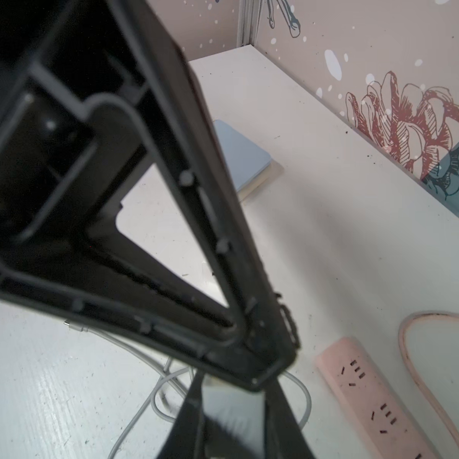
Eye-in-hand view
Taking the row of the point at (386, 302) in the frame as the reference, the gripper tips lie below it.
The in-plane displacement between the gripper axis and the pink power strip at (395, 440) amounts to 15.1 cm to the right and 18.6 cm down.
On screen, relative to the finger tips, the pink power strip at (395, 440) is lower.
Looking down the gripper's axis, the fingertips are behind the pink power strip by 7.0 cm.
